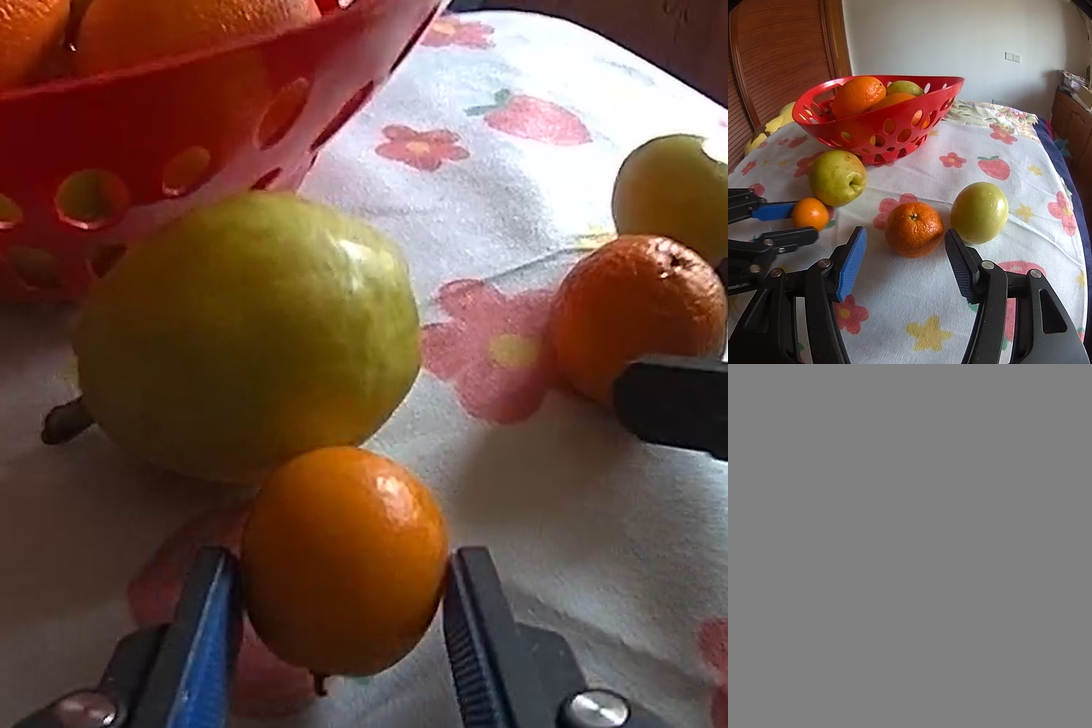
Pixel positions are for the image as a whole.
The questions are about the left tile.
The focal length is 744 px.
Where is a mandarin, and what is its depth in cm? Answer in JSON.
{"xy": [347, 561], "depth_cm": 11.0}
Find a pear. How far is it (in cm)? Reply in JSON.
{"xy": [249, 332], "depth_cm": 12.5}
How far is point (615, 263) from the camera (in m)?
0.16
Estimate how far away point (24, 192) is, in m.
0.13
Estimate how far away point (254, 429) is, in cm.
13.1
